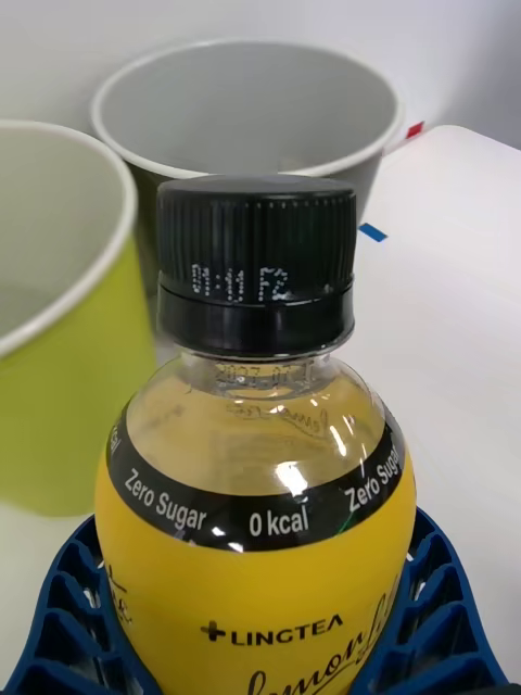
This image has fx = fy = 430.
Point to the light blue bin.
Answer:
Light blue bin not visible.
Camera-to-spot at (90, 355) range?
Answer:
21.4 cm.
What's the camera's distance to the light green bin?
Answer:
22.6 cm.
